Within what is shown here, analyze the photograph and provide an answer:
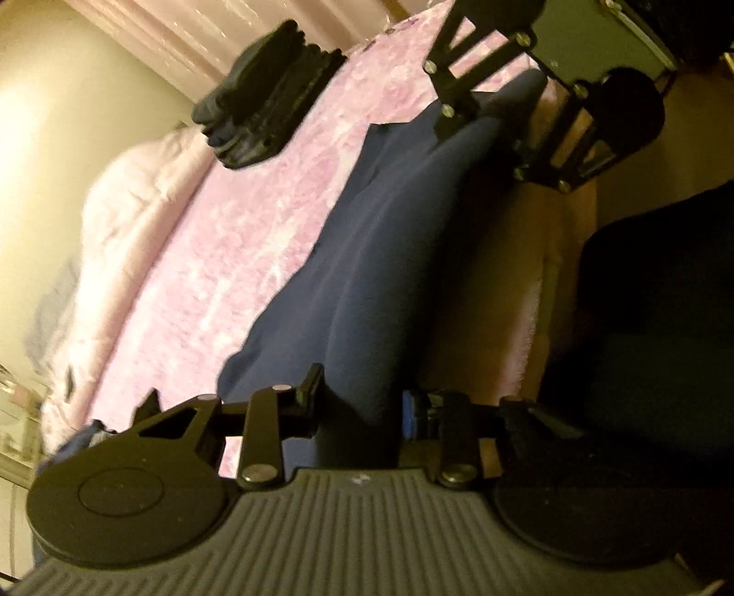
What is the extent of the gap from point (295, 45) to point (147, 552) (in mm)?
858

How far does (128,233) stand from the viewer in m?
0.977

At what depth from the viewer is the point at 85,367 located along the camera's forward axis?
778 millimetres

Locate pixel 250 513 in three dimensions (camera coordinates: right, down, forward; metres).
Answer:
(-0.020, 0.038, 0.049)

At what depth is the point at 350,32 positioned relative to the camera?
43.02 inches

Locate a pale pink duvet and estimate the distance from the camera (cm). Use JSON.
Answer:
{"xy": [133, 220], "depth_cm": 102.5}

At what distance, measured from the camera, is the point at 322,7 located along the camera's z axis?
99.0 cm

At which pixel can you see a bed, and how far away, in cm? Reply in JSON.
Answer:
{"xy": [257, 239], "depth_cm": 45.8}

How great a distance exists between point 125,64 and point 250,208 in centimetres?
194.0

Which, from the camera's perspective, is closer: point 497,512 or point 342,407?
point 497,512

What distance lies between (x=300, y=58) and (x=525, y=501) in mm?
846

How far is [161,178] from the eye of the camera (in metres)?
1.106

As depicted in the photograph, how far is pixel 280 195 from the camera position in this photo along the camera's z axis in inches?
18.80

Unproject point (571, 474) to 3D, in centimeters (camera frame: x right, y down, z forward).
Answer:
(4.3, 3.6, 5.4)

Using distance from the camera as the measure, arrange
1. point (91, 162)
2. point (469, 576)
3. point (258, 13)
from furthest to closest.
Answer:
1. point (91, 162)
2. point (258, 13)
3. point (469, 576)

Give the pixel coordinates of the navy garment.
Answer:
(367,257)

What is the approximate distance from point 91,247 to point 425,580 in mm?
1517

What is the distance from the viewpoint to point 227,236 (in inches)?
21.69

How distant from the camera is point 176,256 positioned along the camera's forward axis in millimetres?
746

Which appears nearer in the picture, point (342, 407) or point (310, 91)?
point (342, 407)
